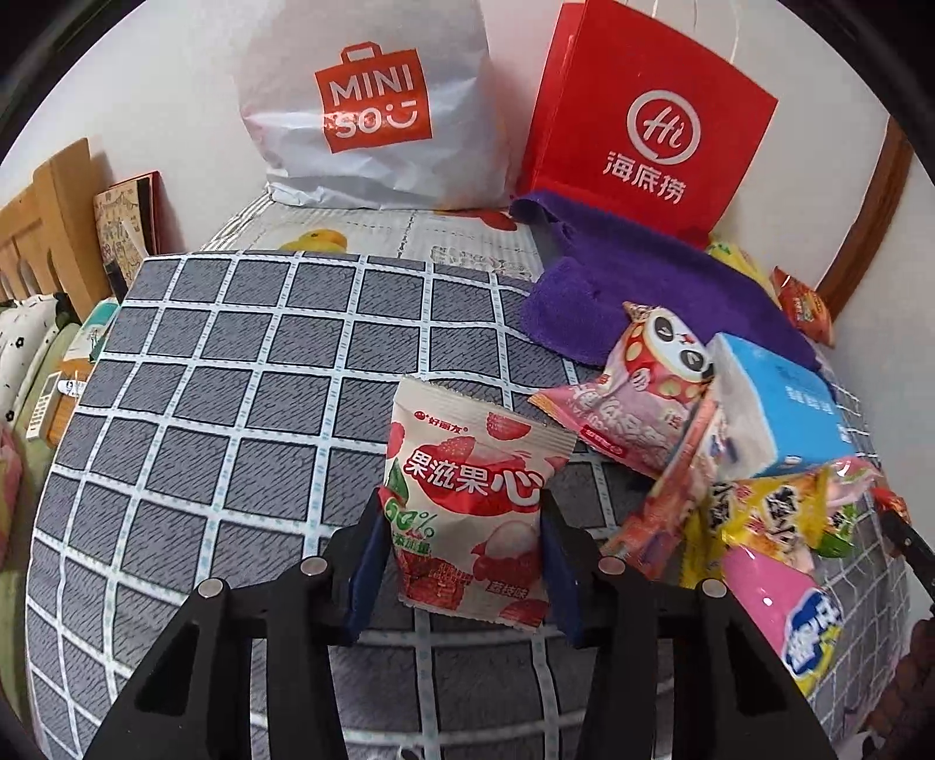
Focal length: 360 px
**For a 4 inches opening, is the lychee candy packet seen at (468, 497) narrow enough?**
yes

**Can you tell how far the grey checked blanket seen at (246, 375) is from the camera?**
From where the picture was taken, the grey checked blanket seen at (246, 375) is about 6 inches away.

